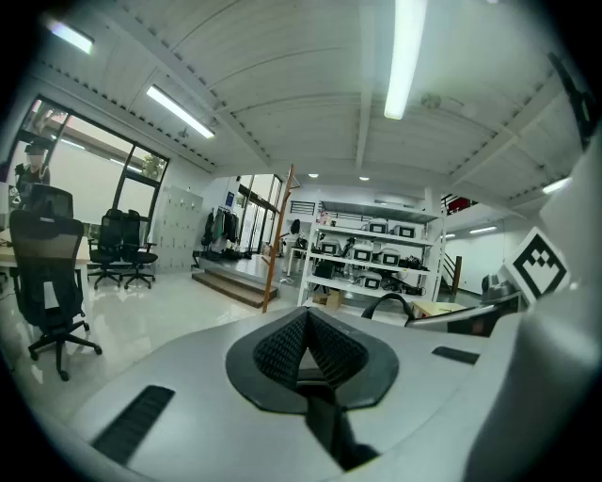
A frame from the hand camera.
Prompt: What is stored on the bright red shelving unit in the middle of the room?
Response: The shelving unit is white, not red.

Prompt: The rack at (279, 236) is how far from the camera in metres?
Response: The depth of the rack at (279, 236) is 1.0 meters.

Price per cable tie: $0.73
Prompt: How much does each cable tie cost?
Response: Each cable tie costs $0.73.

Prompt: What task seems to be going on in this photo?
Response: No clear task is under way; the empty gripper is just facing across a workspace.

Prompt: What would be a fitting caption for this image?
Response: Fisheye gripper view of a bright workshop office

